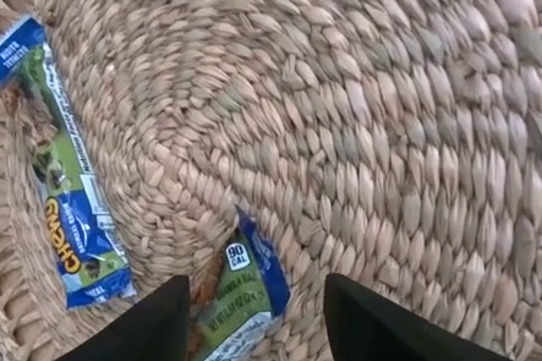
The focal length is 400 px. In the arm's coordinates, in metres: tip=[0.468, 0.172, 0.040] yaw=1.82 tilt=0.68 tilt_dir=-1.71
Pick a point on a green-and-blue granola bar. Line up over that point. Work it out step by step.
Green-and-blue granola bar: at (236, 307)
Spot straight below the gripper: (284, 278)
Gap right in the picture ≈ -0.013 m
Gap up in the picture ≈ -0.011 m
Picture right, in the arm's axes = (cos(yaw), sin(yaw)) = (cos(1.82), sin(1.82)) = (-0.247, 0.969)
Picture up, in the arm's axes = (-sin(yaw), cos(yaw)) = (-0.969, -0.247)
Move = gap right × picture right + gap up × picture up = -0.013 × (-0.247, 0.969) + (-0.011) × (-0.969, -0.247) = (0.014, -0.010) m
New position = tip + move = (0.468, 0.172) + (0.014, -0.010) = (0.482, 0.162) m
Length of the move = √(0.014² + (-0.010)²) = 0.017 m
Lined up to begin with (within 0.02 m)? 0.017 < 0.02, so yes
